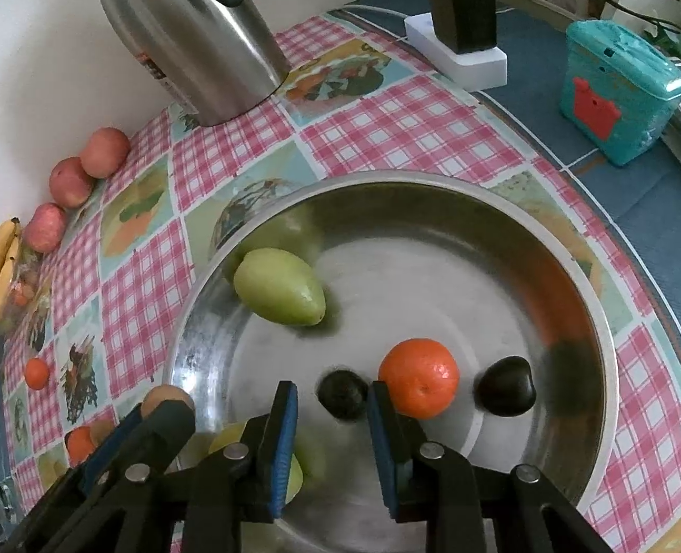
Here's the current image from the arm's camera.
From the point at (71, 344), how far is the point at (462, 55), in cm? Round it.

Roughly 45cm in a straight line.

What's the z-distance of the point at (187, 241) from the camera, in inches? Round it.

Estimated at 9in.

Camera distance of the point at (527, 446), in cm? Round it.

Looks like 12cm.

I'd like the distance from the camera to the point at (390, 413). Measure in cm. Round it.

9cm, roughly.

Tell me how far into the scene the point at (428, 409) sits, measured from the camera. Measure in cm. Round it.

Somewhere near 12cm.

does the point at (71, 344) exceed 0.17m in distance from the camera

yes

